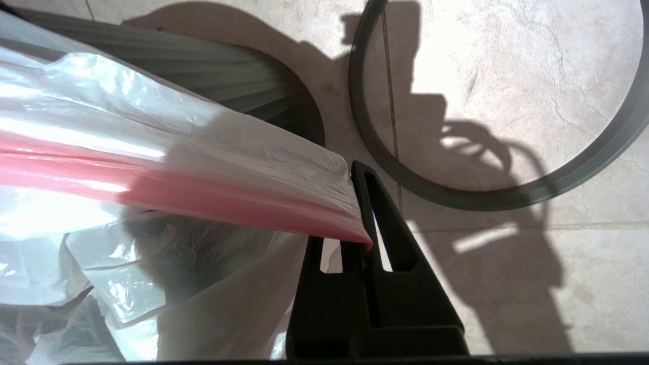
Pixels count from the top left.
* **larger camera distance pixel x=558, y=34 or pixel x=439, y=194:** pixel x=439, y=194
* **camera range to pixel x=443, y=34:** 0.29 m
* **pixel x=584, y=262 to pixel x=443, y=34 straight line:** 0.27 m
* **camera proximity pixel x=518, y=348 vs pixel x=609, y=119:** pixel x=609, y=119
* **pixel x=358, y=72 distance to camera:** 0.31 m
* **camera range to pixel x=584, y=262:** 0.33 m
